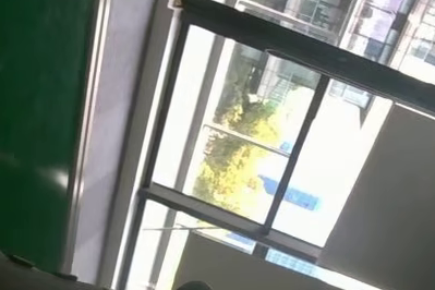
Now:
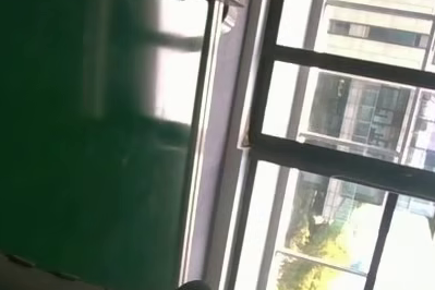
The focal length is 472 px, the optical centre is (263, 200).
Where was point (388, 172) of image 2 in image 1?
[328, 56]
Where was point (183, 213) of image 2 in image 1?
[90, 65]
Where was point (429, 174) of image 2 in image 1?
[366, 62]
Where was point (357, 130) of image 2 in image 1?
[302, 7]
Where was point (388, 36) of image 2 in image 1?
out of view
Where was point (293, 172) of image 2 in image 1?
[229, 44]
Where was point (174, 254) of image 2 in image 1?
[80, 110]
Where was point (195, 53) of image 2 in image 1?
out of view
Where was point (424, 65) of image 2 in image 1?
out of view
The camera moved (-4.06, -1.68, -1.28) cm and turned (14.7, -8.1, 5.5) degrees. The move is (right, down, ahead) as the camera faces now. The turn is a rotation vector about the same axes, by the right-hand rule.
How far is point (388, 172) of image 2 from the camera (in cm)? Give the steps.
In image 1: (328, 56)
Lens distortion: small
Corrected for the turn = (328, 56) rotated by (-14.7, 8.1, -5.5) degrees = (385, 171)
Shift in x = 385 - 388 = -3 px, too small to triangulate
Depth ≈ 272.1 cm
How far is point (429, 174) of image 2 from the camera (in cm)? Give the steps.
In image 1: (366, 62)
Lens distortion: small
Corrected for the turn = (366, 62) rotated by (-14.7, 8.1, -5.5) degrees = (425, 172)
Shift in x = 425 - 429 = -4 px, too small to triangulate
Depth ≈ 265.2 cm
